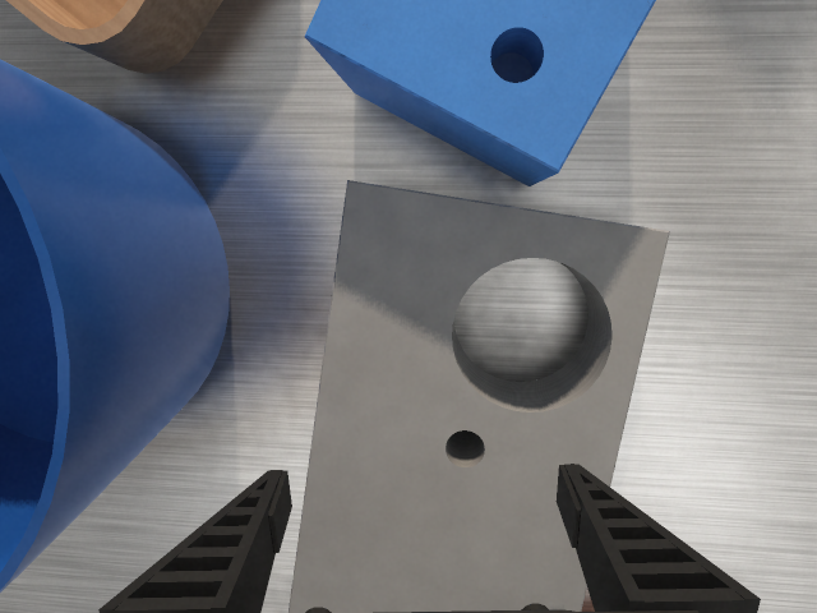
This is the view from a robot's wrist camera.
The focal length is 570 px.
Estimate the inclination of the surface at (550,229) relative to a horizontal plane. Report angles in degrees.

0

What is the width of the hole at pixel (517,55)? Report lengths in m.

0.011

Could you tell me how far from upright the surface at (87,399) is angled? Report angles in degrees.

5

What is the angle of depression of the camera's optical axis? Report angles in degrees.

80

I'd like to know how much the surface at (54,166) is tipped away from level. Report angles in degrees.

84

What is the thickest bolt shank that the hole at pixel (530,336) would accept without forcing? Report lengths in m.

0.044

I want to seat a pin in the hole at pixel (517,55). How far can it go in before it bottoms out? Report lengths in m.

0.019

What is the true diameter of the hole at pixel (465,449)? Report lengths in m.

0.011

